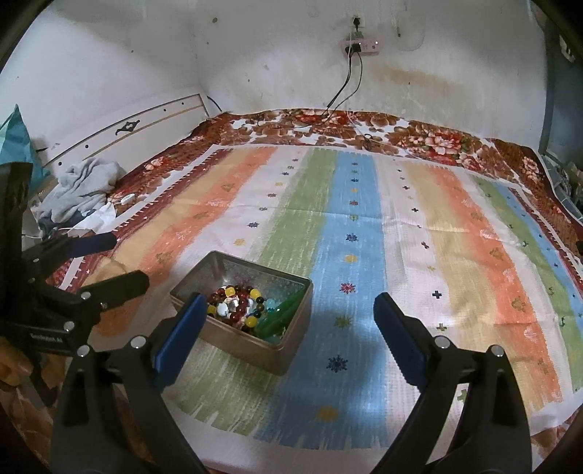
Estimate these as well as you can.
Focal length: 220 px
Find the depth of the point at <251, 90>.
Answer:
109.7 cm
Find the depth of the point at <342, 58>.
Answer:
83.8 cm
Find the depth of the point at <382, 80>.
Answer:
84.9 cm
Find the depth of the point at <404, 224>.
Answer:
41.0 cm
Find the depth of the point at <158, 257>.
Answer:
36.4 cm
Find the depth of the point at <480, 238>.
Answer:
36.2 cm
